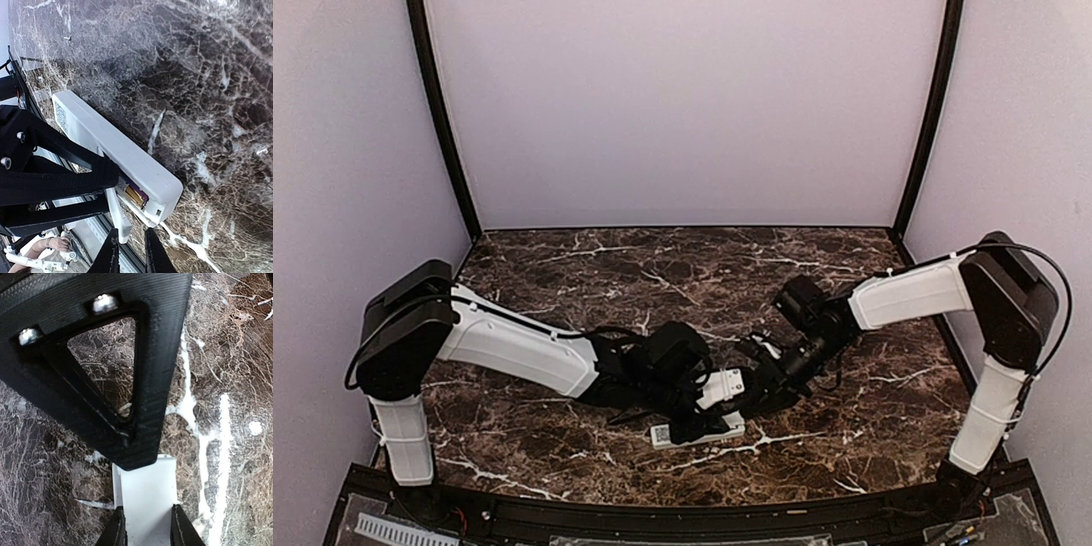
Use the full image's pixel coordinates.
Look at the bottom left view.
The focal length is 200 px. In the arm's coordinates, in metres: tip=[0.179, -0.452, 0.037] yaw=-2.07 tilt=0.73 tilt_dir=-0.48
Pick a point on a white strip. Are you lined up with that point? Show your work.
White strip: at (144, 486)
Going straight down, the gripper lands at: (149, 512)
Offset right in the image ≈ -0.002 m
Offset up in the image ≈ 0.015 m
Image right, in the arm's axes = (cos(yaw), sin(yaw)) = (cos(-2.07), sin(-2.07)) = (-0.479, -0.878)
Image up, in the arm's axes = (-sin(yaw), cos(yaw)) = (0.878, -0.479)
Move = offset right × image right + offset up × image up = -0.002 × (-0.479, -0.878) + 0.015 × (0.878, -0.479) = (0.014, -0.005) m
New position = tip + move = (0.179, -0.452) + (0.014, -0.005) = (0.193, -0.457) m
Distance to move = √(0.014² + (-0.005)²) = 0.015 m
Lined up (within 0.02 m)? 0.015 < 0.02, so yes
